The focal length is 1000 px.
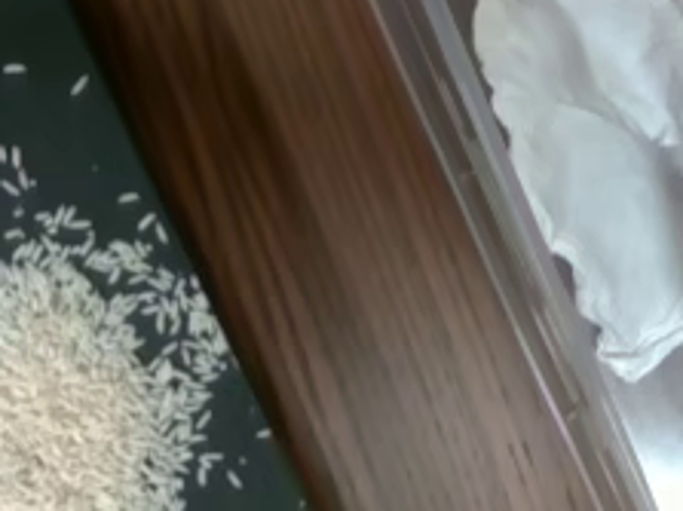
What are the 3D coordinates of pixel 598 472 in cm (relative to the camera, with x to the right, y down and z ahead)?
(8.5, 7.2, 32.6)

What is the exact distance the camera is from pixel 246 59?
12.66 inches

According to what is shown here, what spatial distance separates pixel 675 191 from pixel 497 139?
5.4 centimetres

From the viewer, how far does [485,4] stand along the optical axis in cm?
24.9

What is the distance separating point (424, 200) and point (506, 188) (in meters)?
0.06

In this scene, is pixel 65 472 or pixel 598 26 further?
pixel 65 472

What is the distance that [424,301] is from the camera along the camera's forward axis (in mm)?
325

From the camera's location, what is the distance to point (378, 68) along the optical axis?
0.32 m

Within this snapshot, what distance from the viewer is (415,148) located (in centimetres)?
32.1

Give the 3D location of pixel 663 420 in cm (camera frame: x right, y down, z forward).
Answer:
(10.5, 5.4, 32.1)

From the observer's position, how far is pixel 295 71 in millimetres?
321

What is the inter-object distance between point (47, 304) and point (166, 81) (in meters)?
0.08

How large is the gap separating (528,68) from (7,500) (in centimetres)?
21.5

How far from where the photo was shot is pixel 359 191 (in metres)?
0.32

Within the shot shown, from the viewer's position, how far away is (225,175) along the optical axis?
1.066 ft

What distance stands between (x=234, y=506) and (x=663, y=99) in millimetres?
187

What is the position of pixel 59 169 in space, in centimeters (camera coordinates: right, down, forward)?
(-8.9, -2.8, 32.3)

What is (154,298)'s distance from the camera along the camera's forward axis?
12.79 inches

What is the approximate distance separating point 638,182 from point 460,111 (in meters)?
0.07
